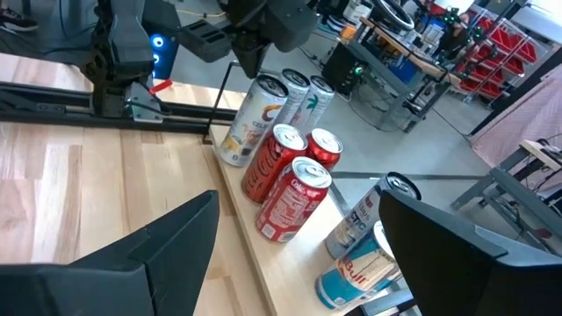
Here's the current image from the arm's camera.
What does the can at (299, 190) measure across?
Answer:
That'd be about 62 mm.
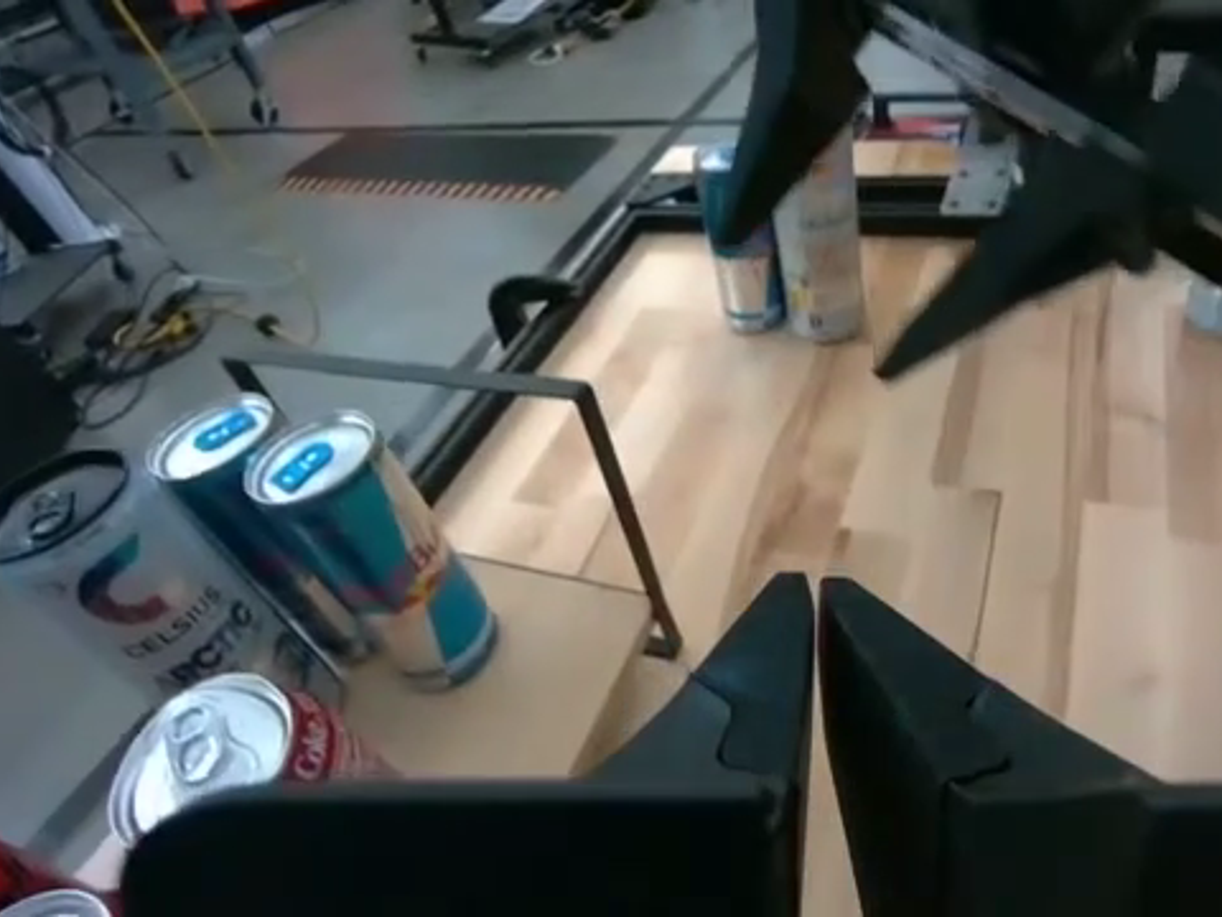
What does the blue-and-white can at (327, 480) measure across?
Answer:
That'd be about 49 mm.
